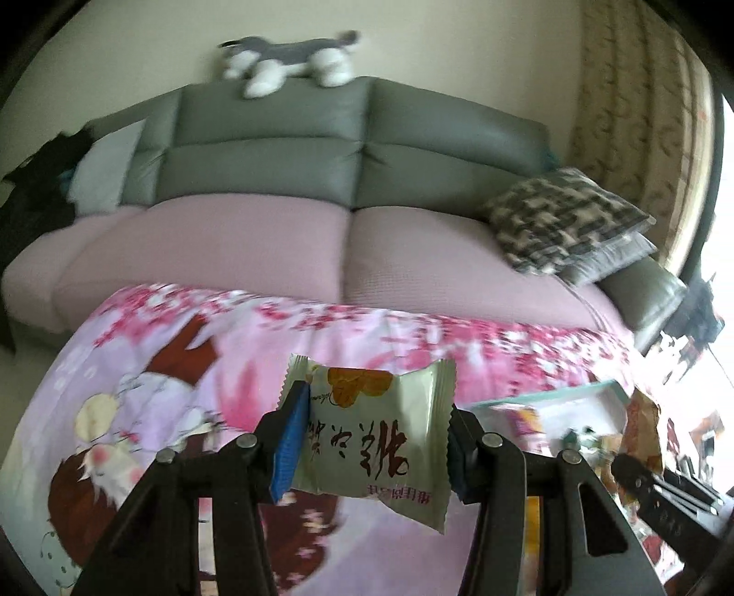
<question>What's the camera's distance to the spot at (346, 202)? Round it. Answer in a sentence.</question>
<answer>The camera's distance to the spot at (346, 202) comes out to 87 cm.</answer>
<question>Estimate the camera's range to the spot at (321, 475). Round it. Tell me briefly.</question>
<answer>The spot at (321, 475) sits 9 cm from the camera.</answer>
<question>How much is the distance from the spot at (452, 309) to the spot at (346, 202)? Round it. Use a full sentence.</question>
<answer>The estimated distance from the spot at (346, 202) to the spot at (452, 309) is 60 cm.</answer>
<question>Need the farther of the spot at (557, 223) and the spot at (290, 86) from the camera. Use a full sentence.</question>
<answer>Of the spot at (557, 223) and the spot at (290, 86), the one sitting further away is the spot at (290, 86).</answer>
